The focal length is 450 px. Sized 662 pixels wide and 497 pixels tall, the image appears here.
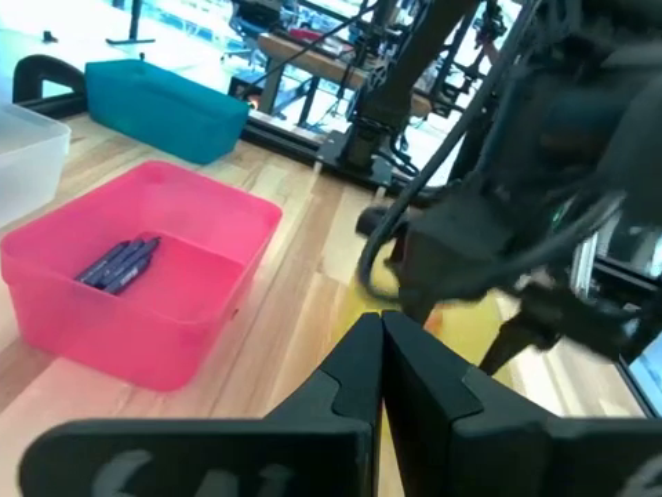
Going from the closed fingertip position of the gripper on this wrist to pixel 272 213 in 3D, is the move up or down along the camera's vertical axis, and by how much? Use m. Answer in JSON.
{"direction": "up", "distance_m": 0.051}

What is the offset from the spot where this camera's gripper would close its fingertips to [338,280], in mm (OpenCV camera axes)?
(-4, 14, 355)

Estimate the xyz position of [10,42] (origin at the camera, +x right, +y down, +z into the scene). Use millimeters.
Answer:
(-2158, -1387, 3014)

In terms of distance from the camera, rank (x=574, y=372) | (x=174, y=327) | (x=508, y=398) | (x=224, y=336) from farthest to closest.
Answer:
(x=574, y=372), (x=224, y=336), (x=174, y=327), (x=508, y=398)

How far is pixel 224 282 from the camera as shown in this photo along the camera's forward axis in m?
0.393

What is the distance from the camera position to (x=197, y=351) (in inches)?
10.70

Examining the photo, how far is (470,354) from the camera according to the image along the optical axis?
381 millimetres

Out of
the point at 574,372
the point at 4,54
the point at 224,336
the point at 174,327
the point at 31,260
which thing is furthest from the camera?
the point at 4,54

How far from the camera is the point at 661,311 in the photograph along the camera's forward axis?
0.756 meters

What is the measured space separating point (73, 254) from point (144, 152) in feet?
0.901

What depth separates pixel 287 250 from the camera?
1.577ft

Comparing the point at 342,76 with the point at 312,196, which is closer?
the point at 312,196

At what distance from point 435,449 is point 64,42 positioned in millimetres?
4028

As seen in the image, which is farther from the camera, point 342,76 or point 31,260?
point 342,76

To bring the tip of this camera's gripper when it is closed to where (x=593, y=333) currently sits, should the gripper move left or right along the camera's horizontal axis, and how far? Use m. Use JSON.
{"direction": "right", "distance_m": 0.130}

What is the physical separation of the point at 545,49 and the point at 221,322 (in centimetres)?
24.5

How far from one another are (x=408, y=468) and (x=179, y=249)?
0.367 metres

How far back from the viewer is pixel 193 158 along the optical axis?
1.941 feet

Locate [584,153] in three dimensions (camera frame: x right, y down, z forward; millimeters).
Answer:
(112, -42, 195)

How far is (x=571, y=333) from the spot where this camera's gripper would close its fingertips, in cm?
18.2

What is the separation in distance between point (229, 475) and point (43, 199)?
0.433 metres

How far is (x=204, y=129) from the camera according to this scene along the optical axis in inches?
22.69

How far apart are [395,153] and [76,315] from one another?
0.590 metres

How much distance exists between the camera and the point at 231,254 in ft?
1.390

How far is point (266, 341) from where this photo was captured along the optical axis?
13.84 inches

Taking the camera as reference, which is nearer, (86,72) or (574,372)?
(574,372)

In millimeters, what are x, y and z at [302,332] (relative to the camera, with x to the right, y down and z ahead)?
(-24, 70, 376)
